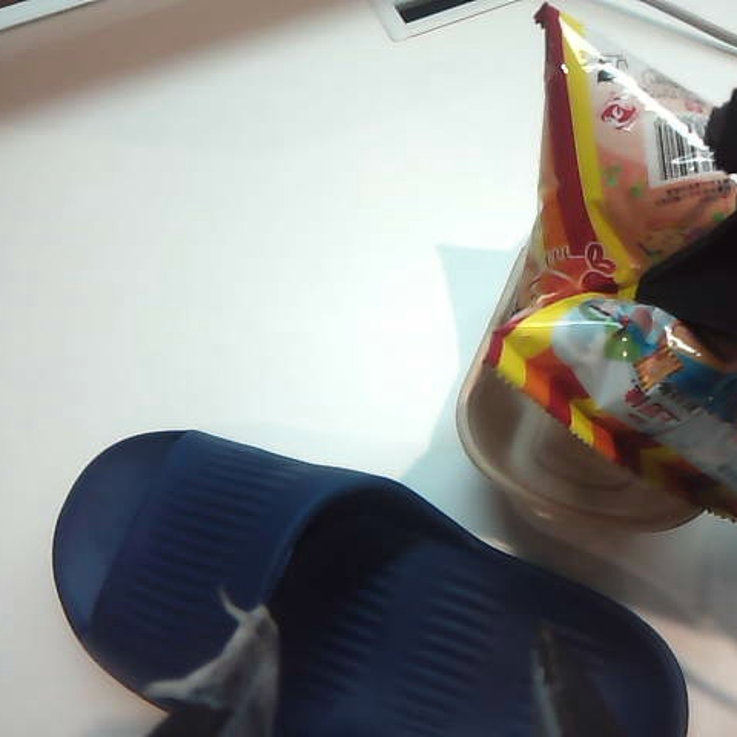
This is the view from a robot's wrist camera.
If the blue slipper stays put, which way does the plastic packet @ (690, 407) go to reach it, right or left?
left
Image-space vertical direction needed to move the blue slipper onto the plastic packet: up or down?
up
